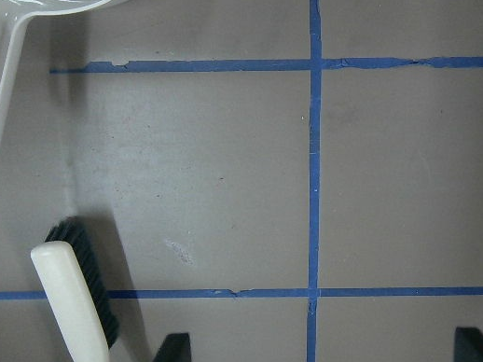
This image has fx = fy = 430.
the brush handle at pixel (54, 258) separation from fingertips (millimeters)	327
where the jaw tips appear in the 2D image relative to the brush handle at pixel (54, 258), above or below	below
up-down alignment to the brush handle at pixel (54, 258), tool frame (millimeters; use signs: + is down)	37
